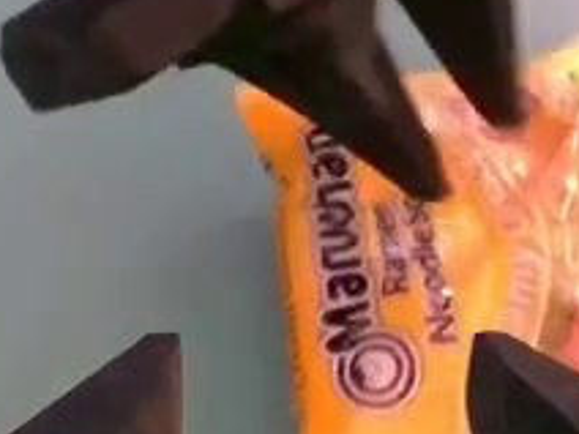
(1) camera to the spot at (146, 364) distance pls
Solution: 94 mm.
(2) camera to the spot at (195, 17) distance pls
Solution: 165 mm.
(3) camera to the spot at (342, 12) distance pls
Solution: 195 mm.
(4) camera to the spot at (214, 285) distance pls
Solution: 282 mm.
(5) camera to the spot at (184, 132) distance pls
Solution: 324 mm.
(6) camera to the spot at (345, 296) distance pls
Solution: 241 mm.
